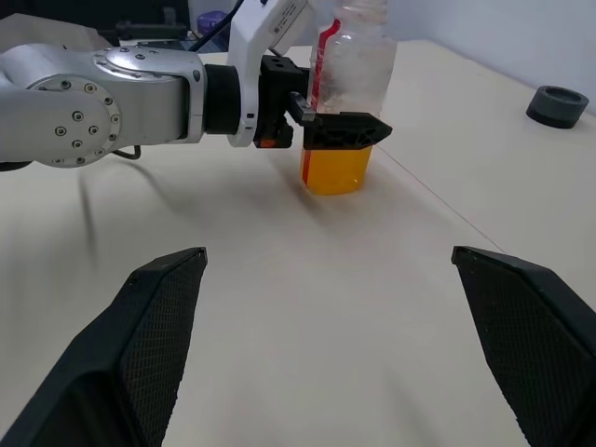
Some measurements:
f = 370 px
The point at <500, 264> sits 8.3 centimeters from the camera.
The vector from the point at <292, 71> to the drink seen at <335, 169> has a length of 9.6 centimeters.
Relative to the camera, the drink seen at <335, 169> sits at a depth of 32.6 centimeters.
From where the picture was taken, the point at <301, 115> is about 25.5 centimeters away.
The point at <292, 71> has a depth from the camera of 26.3 centimeters.
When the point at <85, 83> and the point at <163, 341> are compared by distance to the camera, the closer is the point at <163, 341>.
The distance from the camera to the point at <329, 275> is 27.3 centimeters.
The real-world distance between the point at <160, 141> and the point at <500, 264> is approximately 23.5 centimeters.
